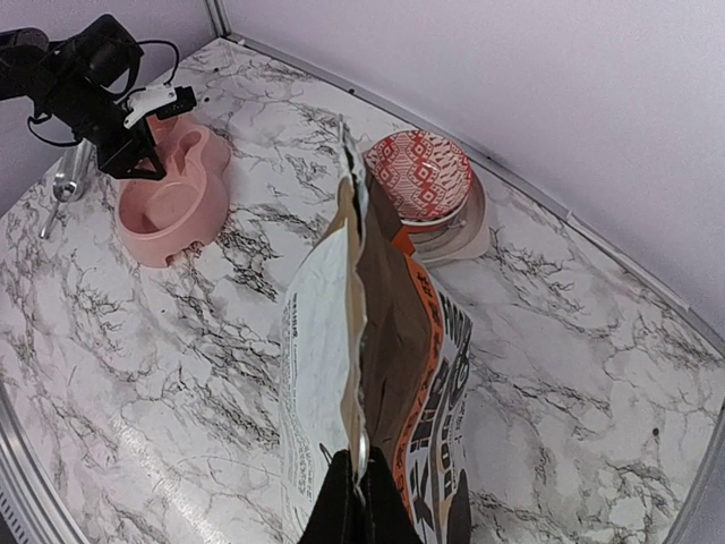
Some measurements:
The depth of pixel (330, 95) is 591 mm.
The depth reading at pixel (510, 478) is 337 mm.
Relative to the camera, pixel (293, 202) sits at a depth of 497 mm.
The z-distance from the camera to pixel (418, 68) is 502 mm.
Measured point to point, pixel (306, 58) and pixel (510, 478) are 723 mm apart.
